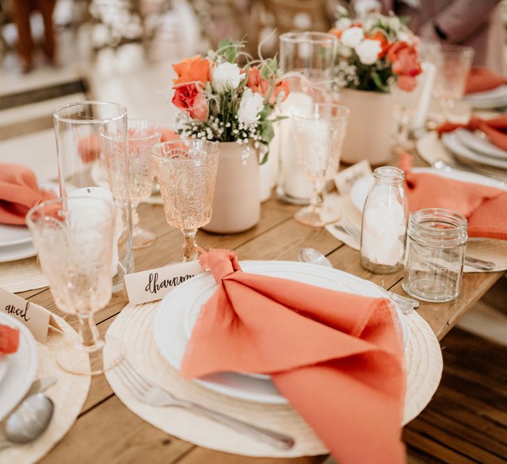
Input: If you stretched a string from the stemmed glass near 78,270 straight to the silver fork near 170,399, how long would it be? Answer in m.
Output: Estimated: 0.157 m.
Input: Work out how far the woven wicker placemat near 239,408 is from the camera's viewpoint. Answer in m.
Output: Somewhere near 0.918 m.
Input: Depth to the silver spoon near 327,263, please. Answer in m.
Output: The depth is 1.209 m.
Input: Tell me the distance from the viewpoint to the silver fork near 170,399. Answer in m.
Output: 0.926 m, roughly.
